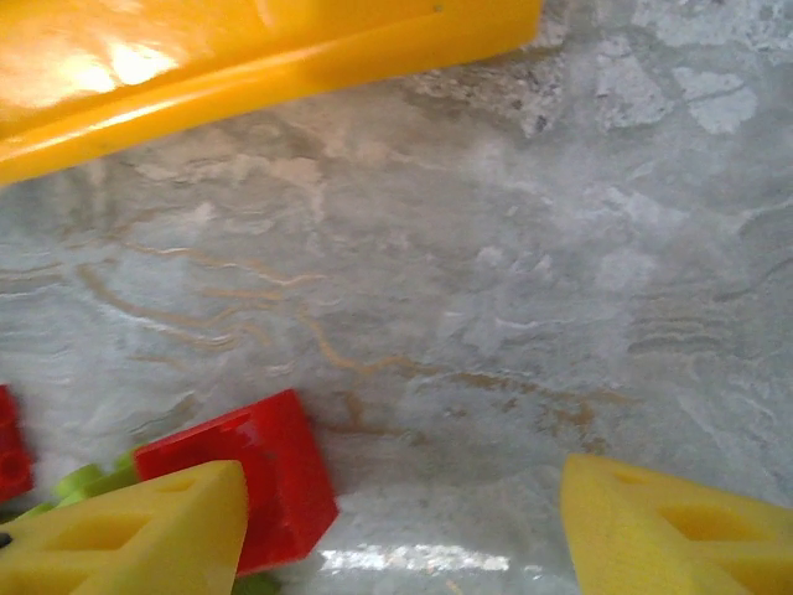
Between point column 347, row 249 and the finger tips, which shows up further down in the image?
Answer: The finger tips
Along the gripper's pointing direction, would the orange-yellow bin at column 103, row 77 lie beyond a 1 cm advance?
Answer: Yes
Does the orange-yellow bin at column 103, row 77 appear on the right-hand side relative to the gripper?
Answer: No
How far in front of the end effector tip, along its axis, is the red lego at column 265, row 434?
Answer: Approx. 0.6 cm
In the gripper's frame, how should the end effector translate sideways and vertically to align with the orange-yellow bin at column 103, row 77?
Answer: 5.3 cm left, then 7.1 cm up
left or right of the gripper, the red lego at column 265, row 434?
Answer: Left
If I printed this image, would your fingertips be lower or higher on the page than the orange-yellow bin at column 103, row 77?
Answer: Lower
